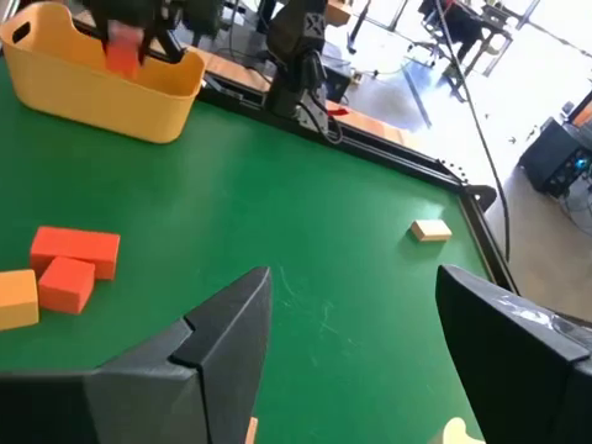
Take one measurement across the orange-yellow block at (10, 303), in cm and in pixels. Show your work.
Physical size ≈ 4.1 cm
Edges: (7, 271), (13, 328)
Size in the image = √((13 - 7)² + (328 - 271)²) = 57 px
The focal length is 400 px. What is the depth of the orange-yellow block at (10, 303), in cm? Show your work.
Distance from the camera = focal length · physical size / size in the image = 400 · 4.1 / 57 = 28.8 cm
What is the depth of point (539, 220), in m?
3.09
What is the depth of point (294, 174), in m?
0.58
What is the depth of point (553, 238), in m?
2.94
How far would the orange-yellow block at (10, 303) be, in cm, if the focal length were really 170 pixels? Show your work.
Distance from the camera = focal length · physical size / size in the image = 170 · 4.1 / 57 = 12.2 cm
